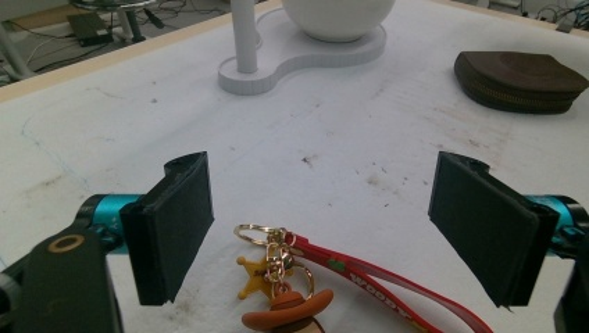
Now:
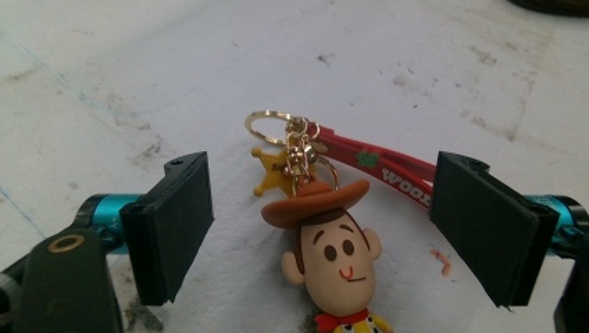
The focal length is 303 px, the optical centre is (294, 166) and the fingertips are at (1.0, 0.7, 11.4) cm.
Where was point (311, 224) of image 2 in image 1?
[283, 331]
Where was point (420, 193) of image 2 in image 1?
[383, 296]
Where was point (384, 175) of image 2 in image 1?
[352, 278]
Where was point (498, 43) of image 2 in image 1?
[462, 141]
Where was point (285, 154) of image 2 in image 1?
[265, 262]
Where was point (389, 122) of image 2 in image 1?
[362, 221]
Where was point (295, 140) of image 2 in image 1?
[274, 249]
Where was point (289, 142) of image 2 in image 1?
[269, 251]
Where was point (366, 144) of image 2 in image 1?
[334, 253]
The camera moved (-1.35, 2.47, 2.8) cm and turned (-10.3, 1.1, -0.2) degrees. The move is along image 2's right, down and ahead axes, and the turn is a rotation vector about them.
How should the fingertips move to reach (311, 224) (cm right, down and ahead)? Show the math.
In image 1: (283, 331)
Lens distortion: small
Corrected for the turn = (283, 331) rotated by (10.3, -1.1, 0.2) degrees = (278, 266)
Shift in y = 266 - 224 = 42 px
Pixels from centre = 266 - 166 = 100 px
Depth = (focal length * move down - pixels from centre * move ahead) / shift = (303 * 2.47 - 100 * 2.8) / 42 = (748.41 - 280) / 42 = 468.41 / 42 = 11.2 cm
Right of the camera = (x - centre x) * depth / focal length = (311 - 294) * 11.2 / 303 = 0.6 cm
Down from the camera = (y - centre y) * depth / focal length = (224 - 166) * 11.2 / 303 = 2.1 cm
Offset = (right, down, depth) - fingertips = (0.6, 2.1, 11.2) - (1.0, 0.7, 11.4) = (-0.4, 1.4, -0.2) cm
Would closing now pinch that exact spot? maybe
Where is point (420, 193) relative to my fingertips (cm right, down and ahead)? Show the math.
In image 1: (383, 296)
Lens distortion: small
Corrected for the turn = (383, 296) rotated by (10.3, -1.1, 0.2) degrees = (371, 235)
Shift in x = 371 - 420 = -49 px
Pixels from centre = 371 - 294 = 77 px
Depth = (focal length * move right - pixels from centre * move ahead) / shift = (303 * (-1.35) - 77 * 2.8) / (-49) = (-409.05 - 215.6) / (-49) = -624.65 / (-49) = 12.7 cm
Right of the camera = (x - centre x) * depth / focal length = (420 - 294) * 12.7 / 303 = 5.3 cm
Down from the camera = (y - centre y) * depth / focal length = (193 - 166) * 12.7 / 303 = 1.1 cm
Offset = (right, down, depth) - fingertips = (5.3, 1.1, 12.7) - (1.0, 0.7, 11.4) = (4.3, 0.4, 1.3) cm
Would closing now pinch that exact spot? maybe
